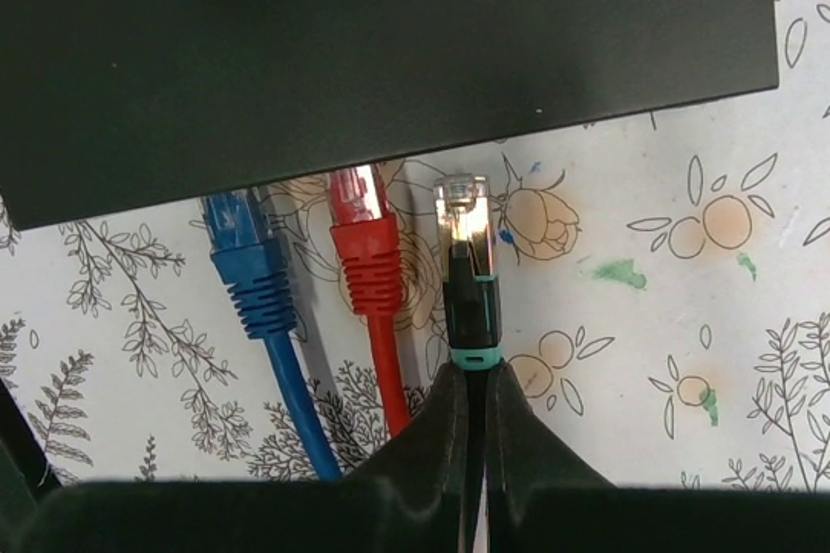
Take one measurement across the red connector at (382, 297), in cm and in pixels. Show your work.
Real span ~ 1.2 cm
Edges: (352, 307), (402, 292)
Span in the image = sqrt((402 - 352)**2 + (307 - 292)**2) = 52 px
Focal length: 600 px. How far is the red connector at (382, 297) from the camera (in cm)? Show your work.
Depth = focal length * real span / span in the image = 600 * 1.2 / 52 = 13.8 cm
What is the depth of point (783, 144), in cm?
13.6
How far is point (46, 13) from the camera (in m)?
0.115
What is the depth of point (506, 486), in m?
0.075
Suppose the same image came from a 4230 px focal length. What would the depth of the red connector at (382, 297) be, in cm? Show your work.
Depth = focal length * real span / span in the image = 4230 * 1.2 / 52 = 97.6 cm
